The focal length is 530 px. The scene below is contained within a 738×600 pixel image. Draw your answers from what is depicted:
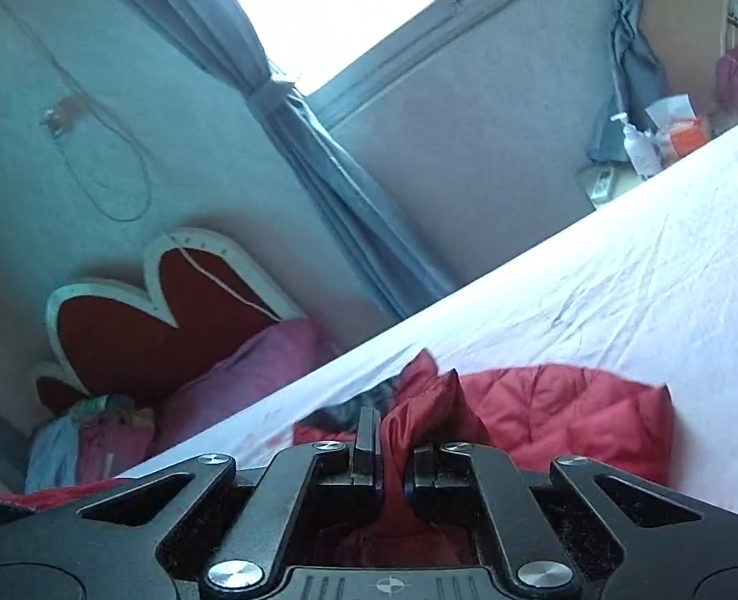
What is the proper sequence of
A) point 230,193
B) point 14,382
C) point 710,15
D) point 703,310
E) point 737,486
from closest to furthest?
point 737,486 → point 703,310 → point 710,15 → point 230,193 → point 14,382

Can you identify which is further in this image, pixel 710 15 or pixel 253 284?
pixel 253 284

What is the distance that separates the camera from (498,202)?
1428 millimetres

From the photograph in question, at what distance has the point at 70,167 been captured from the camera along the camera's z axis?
1530 mm

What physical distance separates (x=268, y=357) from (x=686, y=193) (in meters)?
1.33

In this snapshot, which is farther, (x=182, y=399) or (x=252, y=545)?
(x=182, y=399)

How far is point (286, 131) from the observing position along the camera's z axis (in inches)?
48.76

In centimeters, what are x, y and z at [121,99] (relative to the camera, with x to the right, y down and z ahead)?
(-74.8, -59.8, 138.8)

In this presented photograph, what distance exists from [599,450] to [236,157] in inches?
53.82

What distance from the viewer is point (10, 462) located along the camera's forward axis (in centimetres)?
186.8

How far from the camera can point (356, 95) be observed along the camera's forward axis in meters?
1.34

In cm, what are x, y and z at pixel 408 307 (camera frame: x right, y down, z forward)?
(11.0, 2.2, 147.3)

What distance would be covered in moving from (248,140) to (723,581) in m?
1.51

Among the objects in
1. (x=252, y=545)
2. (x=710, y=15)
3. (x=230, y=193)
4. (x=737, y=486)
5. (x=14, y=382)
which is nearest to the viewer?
(x=252, y=545)

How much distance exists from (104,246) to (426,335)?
1.46 metres

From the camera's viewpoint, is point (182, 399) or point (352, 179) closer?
point (352, 179)

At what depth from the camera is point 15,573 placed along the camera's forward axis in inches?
1.95

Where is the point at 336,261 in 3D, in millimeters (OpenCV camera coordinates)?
(-97, -116, 1580)

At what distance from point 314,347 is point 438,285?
17.08 inches

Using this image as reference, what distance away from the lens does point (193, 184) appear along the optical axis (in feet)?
4.99

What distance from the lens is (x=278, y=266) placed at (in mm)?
1632

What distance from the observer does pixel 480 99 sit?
128.5 centimetres

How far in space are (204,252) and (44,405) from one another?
1349mm
